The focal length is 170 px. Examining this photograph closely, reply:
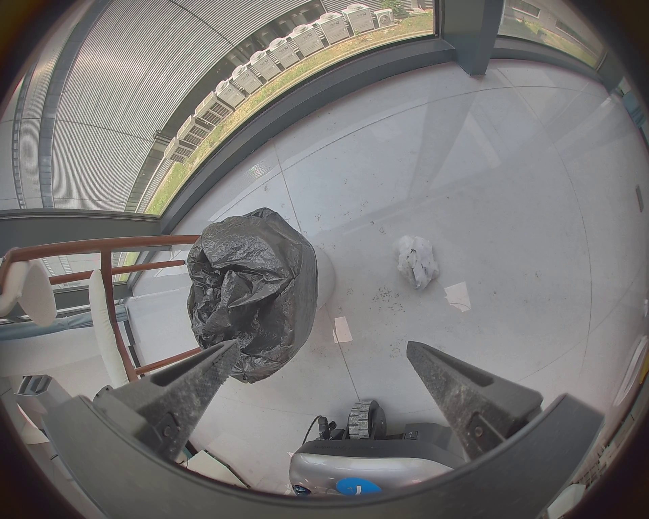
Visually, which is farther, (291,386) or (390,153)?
(291,386)

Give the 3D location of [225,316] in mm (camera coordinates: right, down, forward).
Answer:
(-131, 74, 209)

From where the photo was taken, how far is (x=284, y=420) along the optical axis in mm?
559

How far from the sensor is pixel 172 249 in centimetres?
76.7

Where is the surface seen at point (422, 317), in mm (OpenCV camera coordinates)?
(230, 133, 367)

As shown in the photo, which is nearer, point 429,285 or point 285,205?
point 429,285

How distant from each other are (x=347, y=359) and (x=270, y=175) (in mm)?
581

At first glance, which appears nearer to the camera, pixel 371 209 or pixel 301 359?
pixel 371 209

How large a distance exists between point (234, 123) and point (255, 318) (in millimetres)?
617

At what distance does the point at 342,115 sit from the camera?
0.40 meters

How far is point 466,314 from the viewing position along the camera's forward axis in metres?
0.33

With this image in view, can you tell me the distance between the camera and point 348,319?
0.43 metres

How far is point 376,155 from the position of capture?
0.38 meters

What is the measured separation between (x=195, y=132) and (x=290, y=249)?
589 mm

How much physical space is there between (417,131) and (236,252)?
1.564 feet

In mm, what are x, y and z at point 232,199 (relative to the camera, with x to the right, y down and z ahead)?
(-324, -217, 563)

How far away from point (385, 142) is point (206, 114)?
53.4 cm

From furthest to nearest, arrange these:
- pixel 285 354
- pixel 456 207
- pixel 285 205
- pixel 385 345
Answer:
1. pixel 285 205
2. pixel 385 345
3. pixel 456 207
4. pixel 285 354

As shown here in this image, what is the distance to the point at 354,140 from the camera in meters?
0.40

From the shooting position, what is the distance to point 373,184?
39.0 cm

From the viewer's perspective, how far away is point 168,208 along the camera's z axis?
2.215 ft

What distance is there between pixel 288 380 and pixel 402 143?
2.556 feet

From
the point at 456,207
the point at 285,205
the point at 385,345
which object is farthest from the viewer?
the point at 285,205
